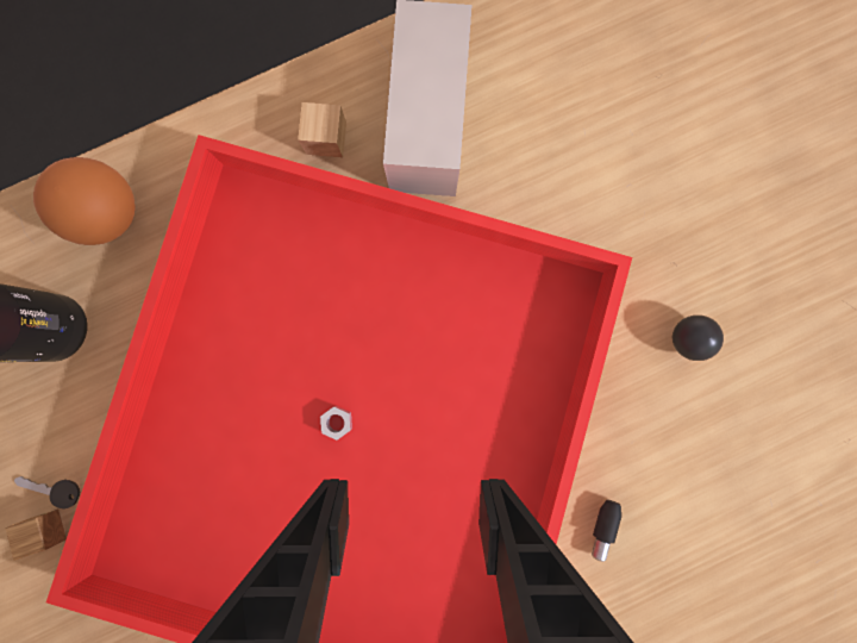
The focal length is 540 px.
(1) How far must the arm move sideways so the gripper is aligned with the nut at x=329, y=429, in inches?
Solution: My estimate is 2 in left.
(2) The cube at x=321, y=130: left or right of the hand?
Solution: I'm going with left.
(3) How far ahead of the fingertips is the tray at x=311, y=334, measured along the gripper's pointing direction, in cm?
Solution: Still 25 cm.
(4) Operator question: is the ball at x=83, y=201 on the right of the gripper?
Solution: No.
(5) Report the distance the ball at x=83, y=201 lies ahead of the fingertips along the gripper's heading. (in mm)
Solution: Roughly 232 mm.
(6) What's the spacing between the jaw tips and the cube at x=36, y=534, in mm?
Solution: The gap is 344 mm.
